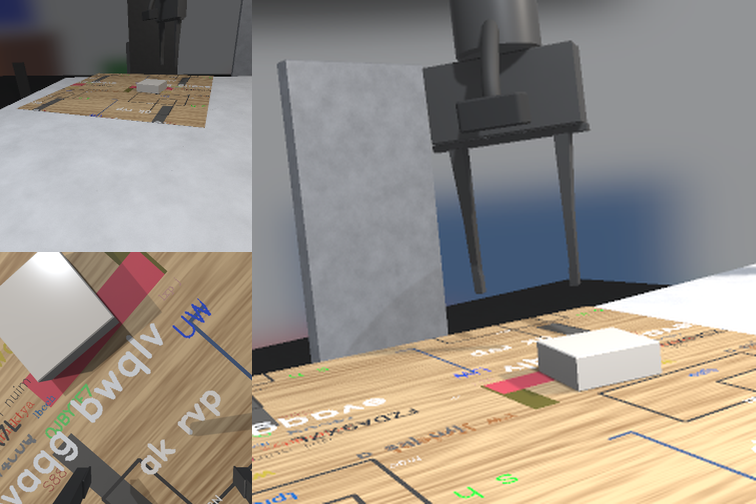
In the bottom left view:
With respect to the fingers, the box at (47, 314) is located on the left.
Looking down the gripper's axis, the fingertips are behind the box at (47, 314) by 1.1 in.
